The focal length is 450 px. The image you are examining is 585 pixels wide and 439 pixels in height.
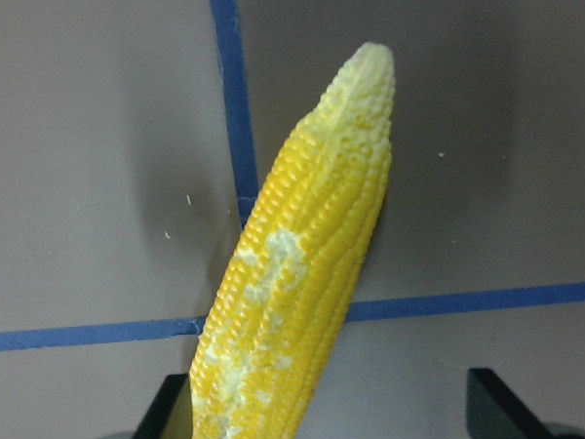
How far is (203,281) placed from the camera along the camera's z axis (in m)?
0.208

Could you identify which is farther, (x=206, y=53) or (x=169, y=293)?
(x=169, y=293)

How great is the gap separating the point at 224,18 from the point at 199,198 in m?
0.074

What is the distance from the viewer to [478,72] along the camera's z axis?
0.181 m

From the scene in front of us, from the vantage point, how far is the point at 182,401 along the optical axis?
5.31 inches

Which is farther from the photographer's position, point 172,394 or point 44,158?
point 44,158

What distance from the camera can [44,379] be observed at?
0.730ft

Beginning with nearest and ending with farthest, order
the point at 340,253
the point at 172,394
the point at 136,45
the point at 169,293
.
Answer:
the point at 172,394, the point at 340,253, the point at 136,45, the point at 169,293

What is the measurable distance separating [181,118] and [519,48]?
13.8 centimetres

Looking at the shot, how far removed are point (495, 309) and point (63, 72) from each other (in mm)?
215

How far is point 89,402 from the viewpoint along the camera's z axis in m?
0.226

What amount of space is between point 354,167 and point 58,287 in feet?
0.489

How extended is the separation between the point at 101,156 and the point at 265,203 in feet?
0.259

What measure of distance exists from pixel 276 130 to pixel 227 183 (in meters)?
0.031

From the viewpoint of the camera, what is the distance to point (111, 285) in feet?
0.682

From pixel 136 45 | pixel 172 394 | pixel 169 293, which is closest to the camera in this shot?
pixel 172 394

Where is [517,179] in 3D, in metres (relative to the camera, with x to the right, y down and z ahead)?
(0.096, -0.017, 0.194)

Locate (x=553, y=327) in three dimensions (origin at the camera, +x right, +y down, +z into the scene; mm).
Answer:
(124, 51, 214)

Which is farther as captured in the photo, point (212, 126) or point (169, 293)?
point (169, 293)

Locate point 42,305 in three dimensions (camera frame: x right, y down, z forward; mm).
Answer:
(-117, 40, 211)

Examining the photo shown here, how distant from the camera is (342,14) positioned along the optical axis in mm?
175

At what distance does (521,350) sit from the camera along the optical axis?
0.715 ft

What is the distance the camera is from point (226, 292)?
172 mm
